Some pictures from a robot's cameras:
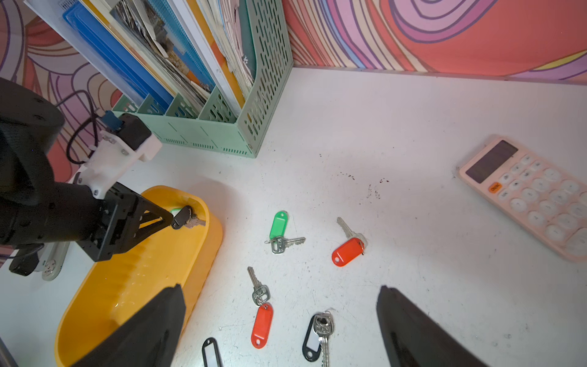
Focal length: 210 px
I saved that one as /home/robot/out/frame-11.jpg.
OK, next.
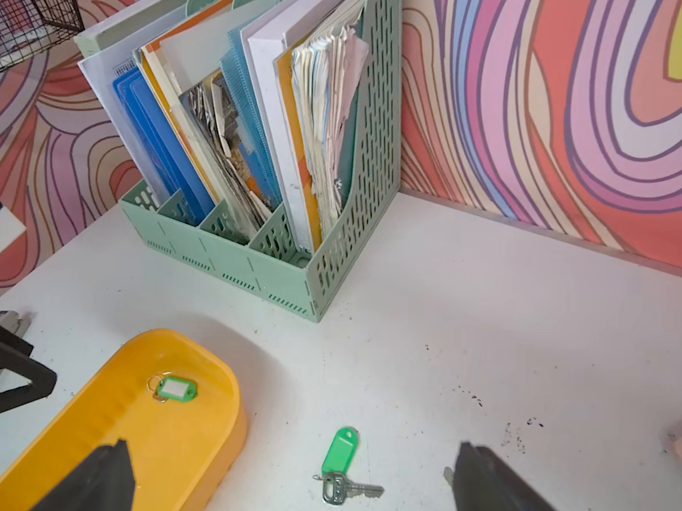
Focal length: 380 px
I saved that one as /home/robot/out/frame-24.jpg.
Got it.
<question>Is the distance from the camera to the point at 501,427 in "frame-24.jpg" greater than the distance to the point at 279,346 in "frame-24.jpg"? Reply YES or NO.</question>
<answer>NO</answer>
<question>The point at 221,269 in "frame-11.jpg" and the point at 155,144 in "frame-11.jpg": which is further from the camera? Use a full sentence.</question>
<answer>Of the pair the point at 221,269 in "frame-11.jpg" and the point at 155,144 in "frame-11.jpg", the one farther out is the point at 221,269 in "frame-11.jpg".</answer>
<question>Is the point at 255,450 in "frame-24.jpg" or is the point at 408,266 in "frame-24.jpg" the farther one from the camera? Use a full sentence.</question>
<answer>Comparing the point at 408,266 in "frame-24.jpg" and the point at 255,450 in "frame-24.jpg", the more distant object is the point at 408,266 in "frame-24.jpg".</answer>
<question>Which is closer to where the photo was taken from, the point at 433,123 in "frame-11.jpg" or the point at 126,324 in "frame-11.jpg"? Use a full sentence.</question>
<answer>Between the point at 433,123 in "frame-11.jpg" and the point at 126,324 in "frame-11.jpg", the lens is nearest to the point at 126,324 in "frame-11.jpg".</answer>
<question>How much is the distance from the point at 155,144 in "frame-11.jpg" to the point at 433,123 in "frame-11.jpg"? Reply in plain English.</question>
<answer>Straight-line distance, the point at 155,144 in "frame-11.jpg" to the point at 433,123 in "frame-11.jpg": 43.2 centimeters.</answer>
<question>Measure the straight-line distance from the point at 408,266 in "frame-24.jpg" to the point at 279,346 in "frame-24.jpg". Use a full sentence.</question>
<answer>The segment joining the point at 408,266 in "frame-24.jpg" and the point at 279,346 in "frame-24.jpg" has a length of 18.9 centimeters.</answer>
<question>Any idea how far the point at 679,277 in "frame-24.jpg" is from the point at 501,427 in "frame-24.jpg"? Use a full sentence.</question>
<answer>Measured in 3D, the distance from the point at 679,277 in "frame-24.jpg" to the point at 501,427 in "frame-24.jpg" is 26.5 centimeters.</answer>
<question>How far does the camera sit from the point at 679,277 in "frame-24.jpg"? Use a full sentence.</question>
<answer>The estimated depth of the point at 679,277 in "frame-24.jpg" from the camera is 45.5 centimeters.</answer>
